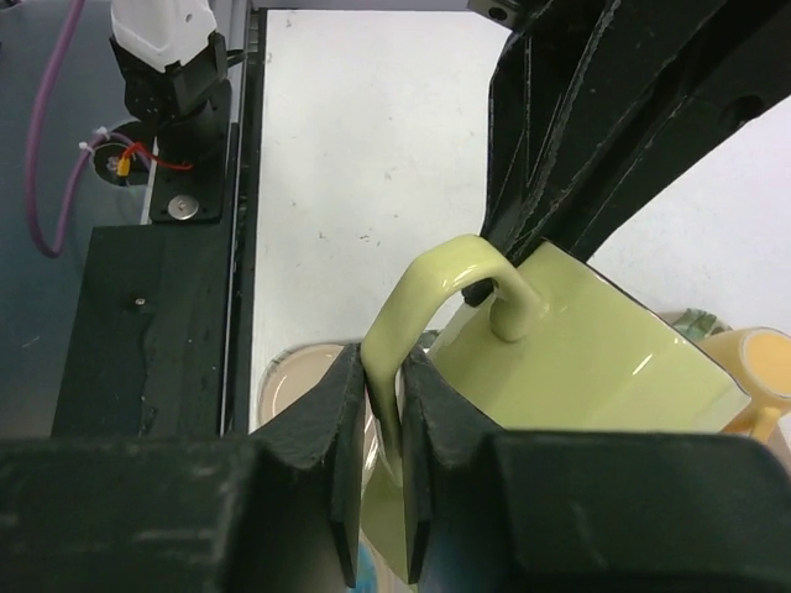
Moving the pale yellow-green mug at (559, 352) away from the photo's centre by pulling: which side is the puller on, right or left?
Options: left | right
right
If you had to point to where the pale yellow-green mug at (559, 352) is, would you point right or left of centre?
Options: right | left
right
